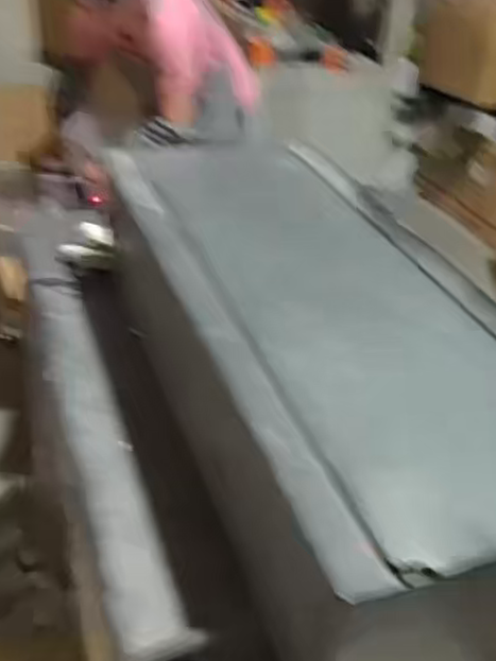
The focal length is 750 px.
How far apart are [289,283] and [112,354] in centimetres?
25.9

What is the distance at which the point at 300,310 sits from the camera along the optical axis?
0.766m

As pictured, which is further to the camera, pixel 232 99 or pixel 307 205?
pixel 232 99

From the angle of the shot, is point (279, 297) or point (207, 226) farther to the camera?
point (207, 226)

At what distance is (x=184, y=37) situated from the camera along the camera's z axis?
2321 mm

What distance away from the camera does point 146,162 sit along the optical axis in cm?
99.6

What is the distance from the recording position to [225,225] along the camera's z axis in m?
0.951

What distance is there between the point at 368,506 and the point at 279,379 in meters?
0.152

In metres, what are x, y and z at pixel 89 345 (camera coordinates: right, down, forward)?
(-0.203, 0.020, 0.990)

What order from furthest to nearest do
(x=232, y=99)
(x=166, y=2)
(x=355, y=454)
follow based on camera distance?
(x=232, y=99)
(x=166, y=2)
(x=355, y=454)

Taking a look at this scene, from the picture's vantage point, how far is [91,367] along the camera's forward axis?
0.949 metres

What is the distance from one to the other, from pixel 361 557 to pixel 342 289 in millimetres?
385

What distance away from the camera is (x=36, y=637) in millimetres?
1752

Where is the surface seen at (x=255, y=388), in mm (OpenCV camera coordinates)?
(7, 47, 608)

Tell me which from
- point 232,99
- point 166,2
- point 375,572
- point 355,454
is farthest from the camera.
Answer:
point 232,99

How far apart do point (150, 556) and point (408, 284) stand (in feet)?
1.253

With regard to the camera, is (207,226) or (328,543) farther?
(207,226)

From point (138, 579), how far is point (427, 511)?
11.83 inches

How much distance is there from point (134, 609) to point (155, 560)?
6.2cm

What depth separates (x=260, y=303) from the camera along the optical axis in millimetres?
777

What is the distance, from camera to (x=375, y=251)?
87.1 centimetres

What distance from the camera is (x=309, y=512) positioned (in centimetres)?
50.1

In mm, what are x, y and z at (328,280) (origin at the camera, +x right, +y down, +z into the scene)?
(90, -55, 825)
